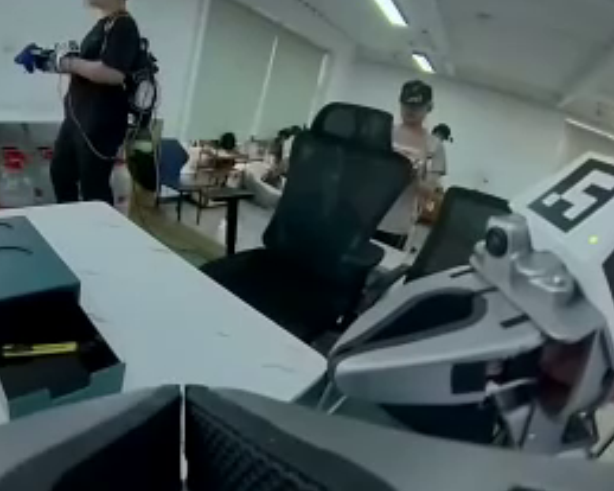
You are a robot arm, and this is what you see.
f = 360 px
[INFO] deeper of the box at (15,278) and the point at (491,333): the box at (15,278)
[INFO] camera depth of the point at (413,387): 0.181 m
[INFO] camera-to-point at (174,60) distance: 3.197 m
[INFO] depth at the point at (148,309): 0.517 m
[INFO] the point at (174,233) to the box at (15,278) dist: 2.943 m
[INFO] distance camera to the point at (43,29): 1.915 m
